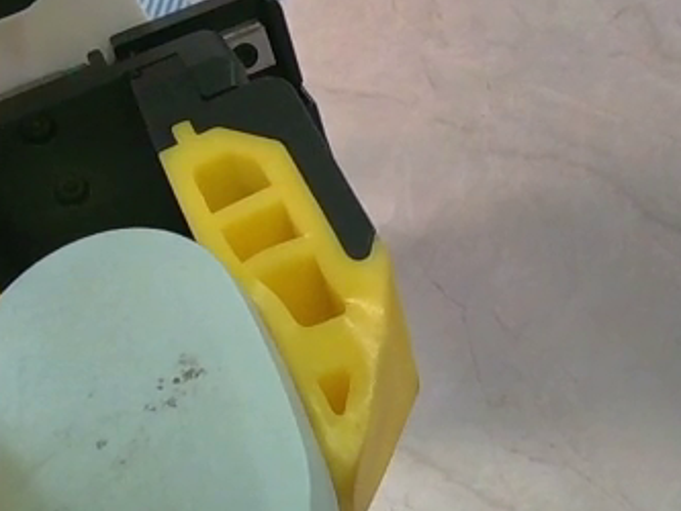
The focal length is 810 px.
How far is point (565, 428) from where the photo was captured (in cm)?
40.3

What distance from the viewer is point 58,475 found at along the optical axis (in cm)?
9.2

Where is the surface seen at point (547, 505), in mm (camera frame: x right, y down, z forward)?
(96, 116, 387)

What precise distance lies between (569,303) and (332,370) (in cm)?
35.2

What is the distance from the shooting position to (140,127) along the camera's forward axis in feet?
0.476

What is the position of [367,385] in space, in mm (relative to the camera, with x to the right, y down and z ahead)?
(4, 17, 109)

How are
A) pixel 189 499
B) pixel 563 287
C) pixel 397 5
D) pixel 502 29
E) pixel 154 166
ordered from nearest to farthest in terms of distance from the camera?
pixel 189 499
pixel 154 166
pixel 563 287
pixel 502 29
pixel 397 5

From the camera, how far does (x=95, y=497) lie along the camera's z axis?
0.294 feet

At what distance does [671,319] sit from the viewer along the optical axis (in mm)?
415

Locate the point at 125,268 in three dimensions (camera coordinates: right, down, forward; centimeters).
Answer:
(-2.7, 0.2, 10.4)

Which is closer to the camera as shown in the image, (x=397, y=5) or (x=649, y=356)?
(x=649, y=356)

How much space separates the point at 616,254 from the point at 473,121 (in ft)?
0.465

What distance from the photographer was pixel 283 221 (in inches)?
4.95

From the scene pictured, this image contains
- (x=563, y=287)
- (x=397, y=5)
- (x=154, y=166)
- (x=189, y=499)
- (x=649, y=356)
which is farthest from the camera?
(x=397, y=5)

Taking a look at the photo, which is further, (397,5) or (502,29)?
(397,5)

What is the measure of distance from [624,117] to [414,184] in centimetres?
14.0

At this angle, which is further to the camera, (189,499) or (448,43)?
(448,43)

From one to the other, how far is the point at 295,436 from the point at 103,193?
0.256 ft

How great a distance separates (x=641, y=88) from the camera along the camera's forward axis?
505 millimetres

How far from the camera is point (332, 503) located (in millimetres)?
94

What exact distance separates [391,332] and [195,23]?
0.259 ft

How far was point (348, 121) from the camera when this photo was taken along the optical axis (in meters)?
0.575

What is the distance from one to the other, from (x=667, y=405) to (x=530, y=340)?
0.247 feet
